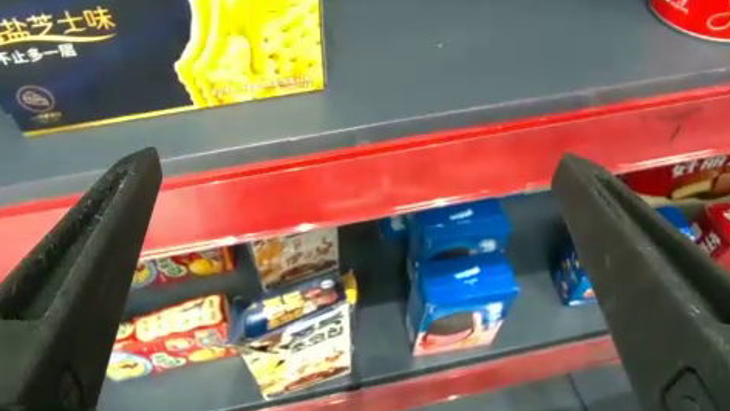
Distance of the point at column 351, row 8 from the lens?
0.31 meters
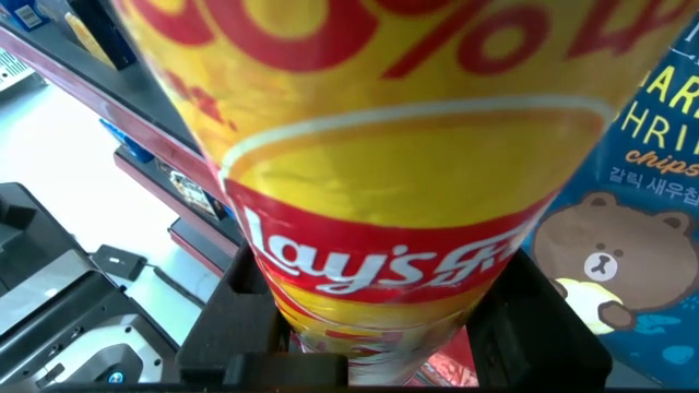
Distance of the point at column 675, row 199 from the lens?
0.18 meters
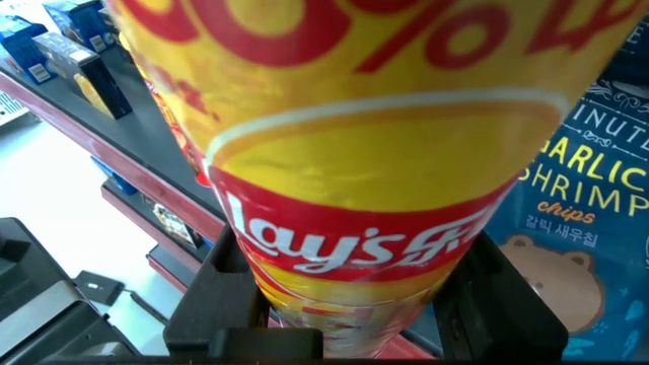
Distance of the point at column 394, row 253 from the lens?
0.06 meters
